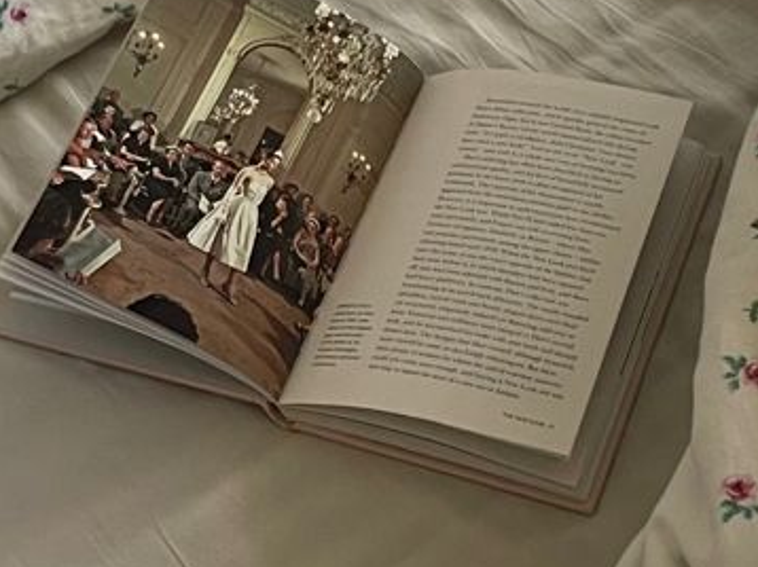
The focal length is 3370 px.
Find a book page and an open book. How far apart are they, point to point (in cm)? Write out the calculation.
Book page: at (496, 254), depth ≈ 151.9 cm
Open book: at (363, 233), depth ≈ 155.1 cm
Offset in the image plane ≈ 6.0 cm
Depth offset = 155.1 - 151.9 = 3.2 cm
Straight-line distance = √(offset in the image plane² + depth offset²) = √(6.0² + 3.2²) = 6.8 cm
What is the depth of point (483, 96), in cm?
157.7
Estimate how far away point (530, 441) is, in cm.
144.8
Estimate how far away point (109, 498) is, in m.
1.456
